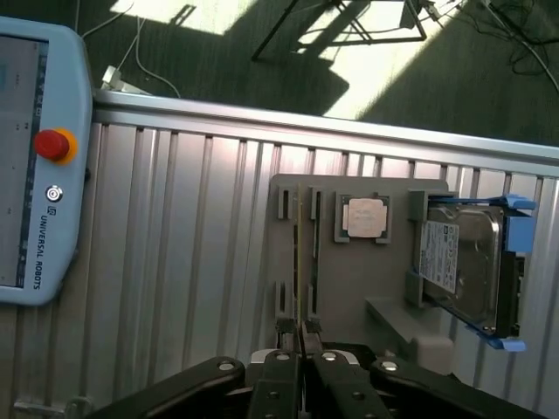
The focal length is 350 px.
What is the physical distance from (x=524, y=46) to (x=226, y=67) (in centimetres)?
107.3

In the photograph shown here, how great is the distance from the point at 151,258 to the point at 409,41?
1.211 metres

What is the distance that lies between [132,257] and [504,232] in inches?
14.63

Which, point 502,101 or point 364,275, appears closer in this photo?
point 364,275

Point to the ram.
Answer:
(298, 253)

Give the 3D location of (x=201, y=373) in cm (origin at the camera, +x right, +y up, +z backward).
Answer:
(-2.1, -4.3, -9.2)

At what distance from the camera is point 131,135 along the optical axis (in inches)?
15.49

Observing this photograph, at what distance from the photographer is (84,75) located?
0.355 meters

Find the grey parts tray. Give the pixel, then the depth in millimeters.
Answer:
[348,288], 399 millimeters

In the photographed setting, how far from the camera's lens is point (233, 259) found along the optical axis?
1.328 feet

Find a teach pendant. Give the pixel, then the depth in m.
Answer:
(39, 158), 0.355 m

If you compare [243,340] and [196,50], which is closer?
[243,340]

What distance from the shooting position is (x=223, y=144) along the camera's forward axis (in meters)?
0.398

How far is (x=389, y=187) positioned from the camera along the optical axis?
1.299 ft

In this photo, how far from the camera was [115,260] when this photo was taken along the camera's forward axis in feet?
1.314

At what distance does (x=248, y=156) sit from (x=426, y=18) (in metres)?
1.169

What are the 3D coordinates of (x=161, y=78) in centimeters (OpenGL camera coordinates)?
(-40.3, 46.3, -117.3)

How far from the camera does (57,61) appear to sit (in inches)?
13.89

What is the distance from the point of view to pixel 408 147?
40.2cm
